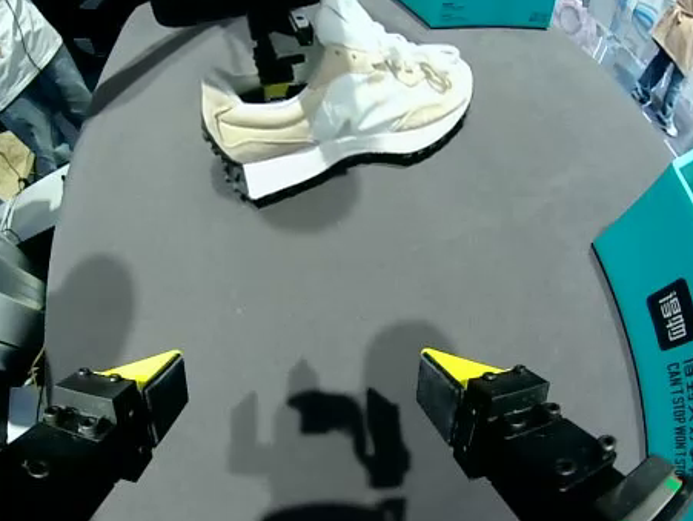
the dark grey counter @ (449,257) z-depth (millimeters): 278
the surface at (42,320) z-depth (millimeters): 467
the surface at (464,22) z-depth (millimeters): 422
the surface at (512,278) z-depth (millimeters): 268
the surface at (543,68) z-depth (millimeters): 391
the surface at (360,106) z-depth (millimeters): 249
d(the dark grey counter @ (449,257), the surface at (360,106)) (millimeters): 149
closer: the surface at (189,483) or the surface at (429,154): surface at (189,483)
